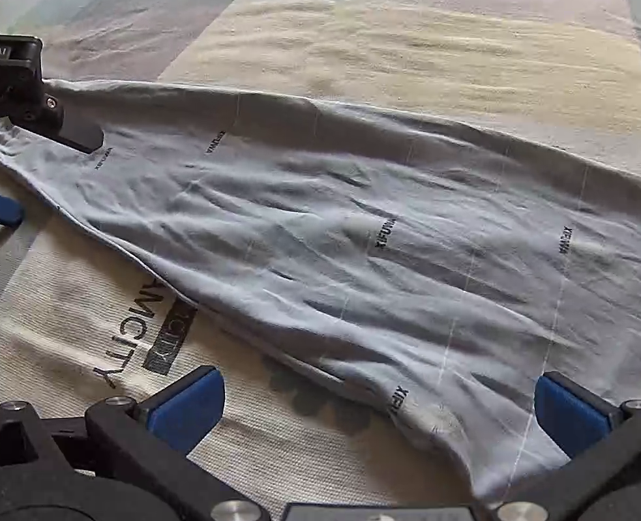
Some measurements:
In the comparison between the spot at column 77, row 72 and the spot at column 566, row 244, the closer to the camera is the spot at column 566, row 244.
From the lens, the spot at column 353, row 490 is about 6.8 in away.
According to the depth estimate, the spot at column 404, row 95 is 11.1 in from the camera.
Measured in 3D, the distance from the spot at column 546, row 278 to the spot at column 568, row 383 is 3.8 in.
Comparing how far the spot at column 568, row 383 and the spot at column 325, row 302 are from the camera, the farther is the spot at column 325, row 302.
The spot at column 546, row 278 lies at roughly 7.8 in from the camera.
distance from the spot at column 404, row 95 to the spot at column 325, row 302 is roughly 5.7 in
